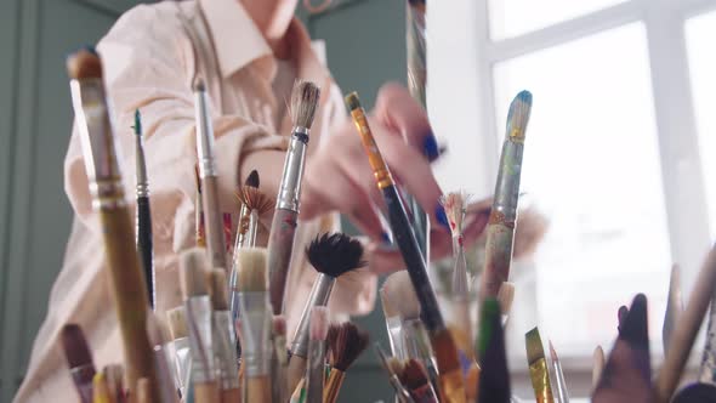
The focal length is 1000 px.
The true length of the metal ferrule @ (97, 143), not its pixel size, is 46mm.
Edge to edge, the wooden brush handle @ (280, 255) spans 10mm.
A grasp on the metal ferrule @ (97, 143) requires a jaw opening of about 12mm.
